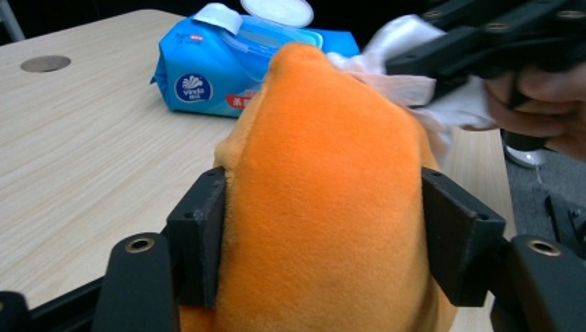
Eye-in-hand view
Operator: For this image, determine the depth of the plush at 325,194.
[A] 4.4 cm [B] 12.3 cm [C] 20.5 cm [D] 7.4 cm
Robot: D
Operator: Compare the depth of pixel 183,144 and pixel 506,255; which is closer to the camera?
[A] pixel 183,144 [B] pixel 506,255
Robot: B
Operator: From the camera's point of view, is pixel 431,201 or pixel 514,188 farther away?
[A] pixel 431,201 [B] pixel 514,188
Robot: B
Operator: Camera-to-pixel 550,255 range?
[A] 8.8 cm [B] 5.9 cm
Robot: B
